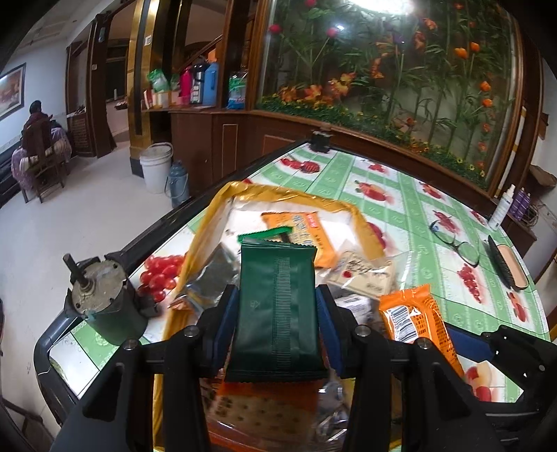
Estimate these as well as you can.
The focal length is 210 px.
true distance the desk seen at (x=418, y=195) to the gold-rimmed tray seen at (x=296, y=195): 41cm.
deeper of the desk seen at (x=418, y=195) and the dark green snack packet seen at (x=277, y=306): The desk.
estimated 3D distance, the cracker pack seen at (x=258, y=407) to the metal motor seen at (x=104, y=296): 13cm.
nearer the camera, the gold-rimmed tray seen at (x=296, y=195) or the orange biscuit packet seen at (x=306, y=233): The orange biscuit packet.
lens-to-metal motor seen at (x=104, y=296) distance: 11cm.
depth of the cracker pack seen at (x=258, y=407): 9cm.
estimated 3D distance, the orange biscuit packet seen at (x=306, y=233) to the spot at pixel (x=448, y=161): 141cm.
